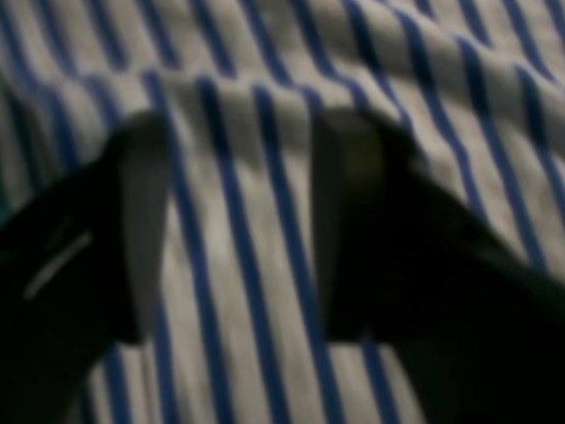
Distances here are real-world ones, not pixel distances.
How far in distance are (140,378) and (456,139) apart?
14.0cm

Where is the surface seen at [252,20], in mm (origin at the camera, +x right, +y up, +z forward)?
(-12, 72, 203)

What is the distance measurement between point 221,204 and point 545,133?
0.416 ft

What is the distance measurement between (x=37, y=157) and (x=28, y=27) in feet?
0.159

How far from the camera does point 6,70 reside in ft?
0.602

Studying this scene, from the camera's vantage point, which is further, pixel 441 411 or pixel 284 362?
pixel 284 362

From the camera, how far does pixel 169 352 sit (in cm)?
17.4

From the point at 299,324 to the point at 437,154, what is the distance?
0.262 feet

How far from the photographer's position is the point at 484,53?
211 millimetres

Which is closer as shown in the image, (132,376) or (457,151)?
(132,376)

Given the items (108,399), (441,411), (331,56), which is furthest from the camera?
(331,56)

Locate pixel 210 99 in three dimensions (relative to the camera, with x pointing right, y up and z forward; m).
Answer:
(-0.026, 0.039, 0.188)

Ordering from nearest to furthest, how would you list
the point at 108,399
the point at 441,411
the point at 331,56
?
1. the point at 441,411
2. the point at 108,399
3. the point at 331,56

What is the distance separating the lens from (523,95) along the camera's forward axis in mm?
211

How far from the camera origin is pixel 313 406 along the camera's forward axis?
0.178 meters

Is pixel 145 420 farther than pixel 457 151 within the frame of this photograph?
No

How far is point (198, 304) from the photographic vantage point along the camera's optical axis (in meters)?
0.178

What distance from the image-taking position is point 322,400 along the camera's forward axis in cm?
17.8

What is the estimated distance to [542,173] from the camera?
0.210m

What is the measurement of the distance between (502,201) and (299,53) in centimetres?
9.3

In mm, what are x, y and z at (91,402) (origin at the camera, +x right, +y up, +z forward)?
(-59, -59, 168)

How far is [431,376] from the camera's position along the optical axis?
0.092 m
